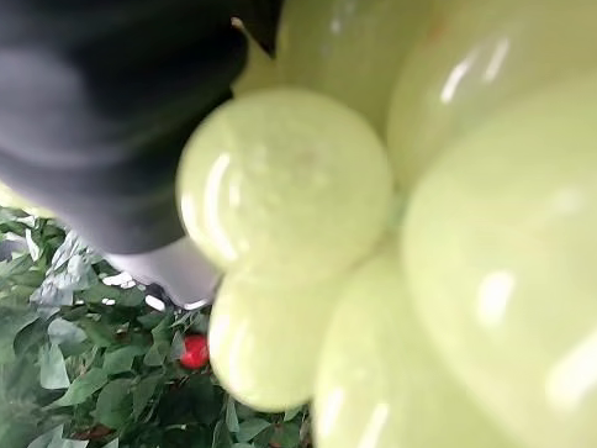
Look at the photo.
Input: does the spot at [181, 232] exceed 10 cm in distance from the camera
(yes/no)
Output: no
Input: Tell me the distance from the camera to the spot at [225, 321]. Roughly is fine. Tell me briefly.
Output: That's 7 cm.
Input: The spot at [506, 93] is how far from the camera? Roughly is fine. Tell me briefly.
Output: It's about 5 cm away.
